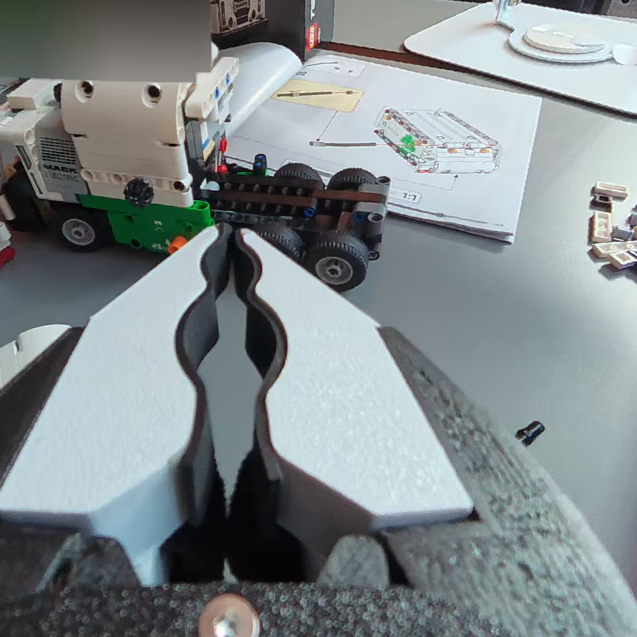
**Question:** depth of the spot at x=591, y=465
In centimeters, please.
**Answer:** 20.0 cm

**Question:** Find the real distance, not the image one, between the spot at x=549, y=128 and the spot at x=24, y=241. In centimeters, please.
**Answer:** 35.2 cm

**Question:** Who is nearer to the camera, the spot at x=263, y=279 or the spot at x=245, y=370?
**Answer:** the spot at x=263, y=279

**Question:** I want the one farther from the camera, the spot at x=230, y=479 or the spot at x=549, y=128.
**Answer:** the spot at x=549, y=128

